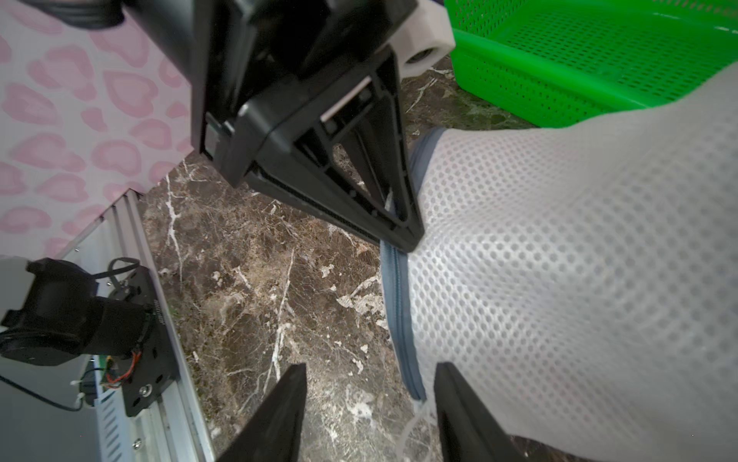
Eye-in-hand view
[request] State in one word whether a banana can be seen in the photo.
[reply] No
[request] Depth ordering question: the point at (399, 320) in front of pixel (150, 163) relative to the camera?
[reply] yes
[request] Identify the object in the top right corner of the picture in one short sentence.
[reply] It is a green plastic basket with a mesh-like surface.
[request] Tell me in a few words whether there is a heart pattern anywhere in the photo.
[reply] Yes, pink hearts.
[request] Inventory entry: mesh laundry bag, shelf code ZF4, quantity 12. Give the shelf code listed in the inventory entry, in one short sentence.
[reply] The shelf code is ZF4.
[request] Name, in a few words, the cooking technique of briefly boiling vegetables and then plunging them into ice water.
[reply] Blanching
